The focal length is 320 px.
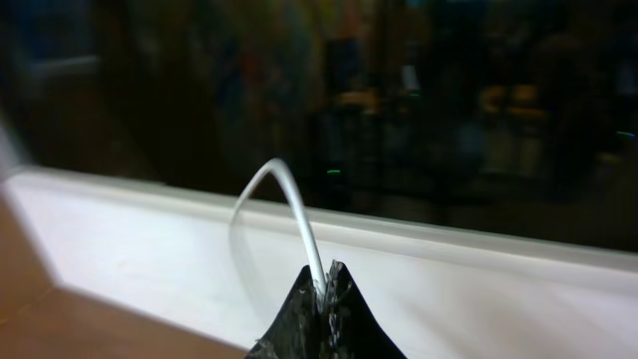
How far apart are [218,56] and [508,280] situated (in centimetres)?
54.8

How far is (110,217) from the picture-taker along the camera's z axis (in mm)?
723

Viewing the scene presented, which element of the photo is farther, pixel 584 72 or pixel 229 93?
pixel 229 93

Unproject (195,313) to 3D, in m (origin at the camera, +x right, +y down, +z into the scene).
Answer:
(-0.285, 0.322, 0.764)

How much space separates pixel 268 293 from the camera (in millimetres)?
627

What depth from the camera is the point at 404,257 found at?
1.566 ft

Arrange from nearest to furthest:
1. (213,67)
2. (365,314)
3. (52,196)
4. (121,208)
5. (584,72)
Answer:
(365,314)
(584,72)
(213,67)
(121,208)
(52,196)

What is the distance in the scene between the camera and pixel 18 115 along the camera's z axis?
78.2cm

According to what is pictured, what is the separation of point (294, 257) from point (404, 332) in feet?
0.734

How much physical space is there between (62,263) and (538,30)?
1.207m

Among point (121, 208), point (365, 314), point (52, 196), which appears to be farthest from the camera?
point (52, 196)

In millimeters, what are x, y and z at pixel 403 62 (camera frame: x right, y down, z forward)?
(119, -158, 441)

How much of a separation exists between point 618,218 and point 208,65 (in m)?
0.640

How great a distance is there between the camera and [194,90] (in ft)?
1.888

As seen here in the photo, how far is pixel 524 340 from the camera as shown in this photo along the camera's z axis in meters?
0.466

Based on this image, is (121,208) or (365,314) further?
(121,208)

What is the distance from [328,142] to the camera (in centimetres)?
52.6

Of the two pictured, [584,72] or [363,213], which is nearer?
[584,72]

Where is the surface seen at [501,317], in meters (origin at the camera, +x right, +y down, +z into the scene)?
(0.268, 0.201, 0.462)

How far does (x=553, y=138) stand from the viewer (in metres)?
0.419

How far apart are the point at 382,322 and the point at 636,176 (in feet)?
1.342

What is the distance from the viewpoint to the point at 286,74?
1.652ft

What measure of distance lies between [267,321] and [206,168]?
0.340 metres
